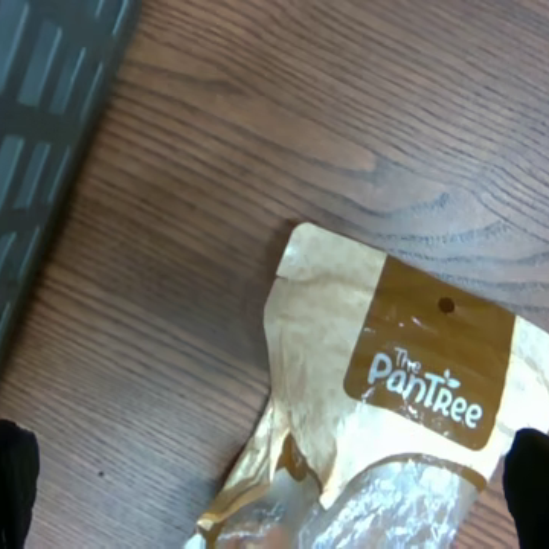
> With respect to the gripper, is the brown pouch located on the left or on the right? Tell me briefly.
Right, that's it.
> how much further forward from the fingertips to the brown pouch
Tell me briefly.
9.9cm along the approach axis.
